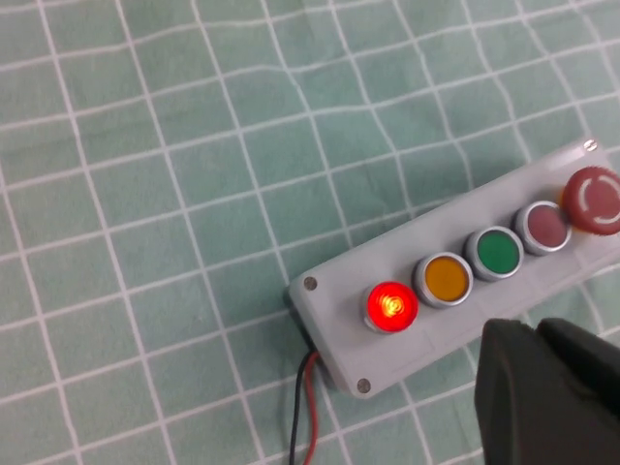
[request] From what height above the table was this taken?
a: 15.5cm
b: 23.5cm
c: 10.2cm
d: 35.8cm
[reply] d
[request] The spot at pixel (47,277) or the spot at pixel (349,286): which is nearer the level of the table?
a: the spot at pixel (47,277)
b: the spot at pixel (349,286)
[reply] a
